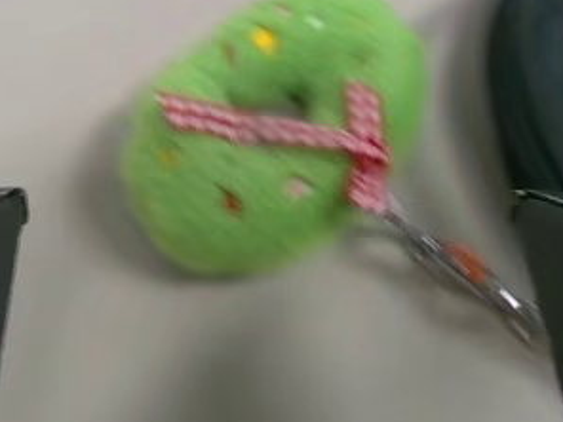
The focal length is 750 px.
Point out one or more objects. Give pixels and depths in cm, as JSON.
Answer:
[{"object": "fuzzy green zipper tag", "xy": [272, 149], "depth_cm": 14.8}]

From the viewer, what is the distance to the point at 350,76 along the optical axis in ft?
0.522

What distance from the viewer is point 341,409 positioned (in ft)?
0.461

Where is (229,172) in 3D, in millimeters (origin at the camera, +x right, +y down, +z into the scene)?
(-10, -8, 145)

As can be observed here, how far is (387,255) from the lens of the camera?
16.4 centimetres

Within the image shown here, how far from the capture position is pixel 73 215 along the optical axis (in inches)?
6.39

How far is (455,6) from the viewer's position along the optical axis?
0.684 feet

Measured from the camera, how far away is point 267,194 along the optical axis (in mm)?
145

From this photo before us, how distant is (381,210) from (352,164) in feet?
0.072

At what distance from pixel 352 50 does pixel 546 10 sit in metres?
0.061

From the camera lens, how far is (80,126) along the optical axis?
0.581ft

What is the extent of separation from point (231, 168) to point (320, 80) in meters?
0.031

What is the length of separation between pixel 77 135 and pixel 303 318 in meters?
0.070

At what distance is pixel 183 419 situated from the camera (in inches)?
5.38

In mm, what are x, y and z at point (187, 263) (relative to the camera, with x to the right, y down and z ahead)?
(-19, 10, 152)
